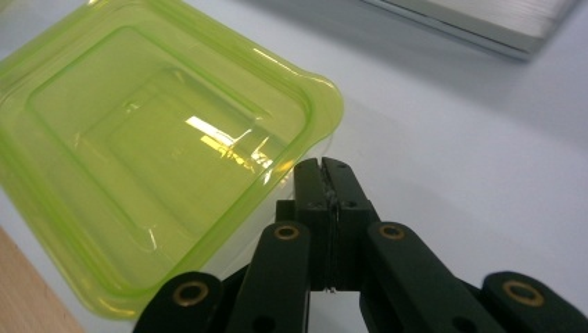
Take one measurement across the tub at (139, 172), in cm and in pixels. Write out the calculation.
Real size ≈ 17.2 cm
Edges: (28, 223), (271, 53)
Size in pixels = √((271 − 28)² + (223 − 53)²) = 297 px
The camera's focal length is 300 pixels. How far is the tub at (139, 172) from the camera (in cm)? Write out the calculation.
Distance from the camera = focal length × real size ÷ size in pixels = 300 × 17.2 ÷ 297 = 17.4 cm
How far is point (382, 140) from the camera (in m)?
0.16
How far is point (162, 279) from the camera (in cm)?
13.5
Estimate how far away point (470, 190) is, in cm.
14.5
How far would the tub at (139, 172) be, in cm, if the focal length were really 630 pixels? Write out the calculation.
Distance from the camera = focal length × real size ÷ size in pixels = 630 × 17.2 ÷ 297 = 36.5 cm
